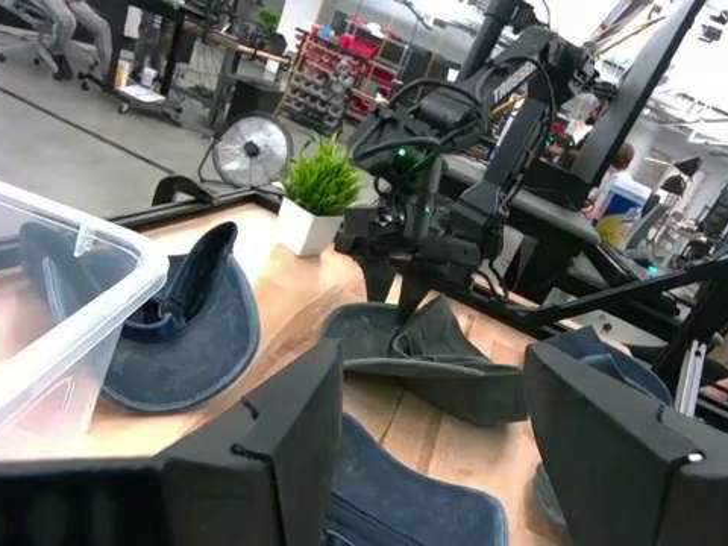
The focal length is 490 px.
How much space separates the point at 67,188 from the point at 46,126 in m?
0.939

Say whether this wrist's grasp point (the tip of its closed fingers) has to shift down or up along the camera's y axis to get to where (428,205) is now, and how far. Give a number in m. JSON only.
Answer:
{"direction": "up", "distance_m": 0.092}

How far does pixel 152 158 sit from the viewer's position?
310.6 centimetres

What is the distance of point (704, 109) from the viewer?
356.4 centimetres

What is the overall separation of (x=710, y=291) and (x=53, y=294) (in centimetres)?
78.8

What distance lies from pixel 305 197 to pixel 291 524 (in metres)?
0.621

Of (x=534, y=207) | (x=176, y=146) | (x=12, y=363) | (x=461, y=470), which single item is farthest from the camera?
(x=176, y=146)

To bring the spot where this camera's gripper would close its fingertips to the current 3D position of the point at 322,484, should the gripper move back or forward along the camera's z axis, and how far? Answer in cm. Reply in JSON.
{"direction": "back", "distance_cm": 2.2}

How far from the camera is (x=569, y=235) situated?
1042mm

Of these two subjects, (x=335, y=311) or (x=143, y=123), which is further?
(x=143, y=123)

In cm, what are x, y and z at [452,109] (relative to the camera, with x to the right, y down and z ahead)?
(9.3, -16.9, 50.5)

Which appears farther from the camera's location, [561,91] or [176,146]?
[176,146]

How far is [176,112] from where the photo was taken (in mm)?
3988

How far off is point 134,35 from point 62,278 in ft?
14.549

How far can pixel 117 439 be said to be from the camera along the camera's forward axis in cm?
31.1

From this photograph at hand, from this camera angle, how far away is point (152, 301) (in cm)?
41.2

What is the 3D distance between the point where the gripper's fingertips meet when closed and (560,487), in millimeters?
34

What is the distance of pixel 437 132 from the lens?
499mm

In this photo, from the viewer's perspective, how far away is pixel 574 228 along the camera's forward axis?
3.398 feet

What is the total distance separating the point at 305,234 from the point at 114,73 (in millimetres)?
4064

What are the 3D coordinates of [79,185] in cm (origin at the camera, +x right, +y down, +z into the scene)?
(-140.8, -43.3, 252.4)

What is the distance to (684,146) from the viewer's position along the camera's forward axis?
3.583 metres

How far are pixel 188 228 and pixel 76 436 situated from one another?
382 mm

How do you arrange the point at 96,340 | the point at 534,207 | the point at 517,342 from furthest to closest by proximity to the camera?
1. the point at 534,207
2. the point at 517,342
3. the point at 96,340

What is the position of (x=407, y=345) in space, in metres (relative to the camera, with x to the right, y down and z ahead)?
(0.046, 0.075, 0.509)

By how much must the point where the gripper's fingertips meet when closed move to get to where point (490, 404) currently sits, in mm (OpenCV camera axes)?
(96, 97, 323)

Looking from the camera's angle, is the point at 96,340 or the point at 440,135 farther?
the point at 440,135
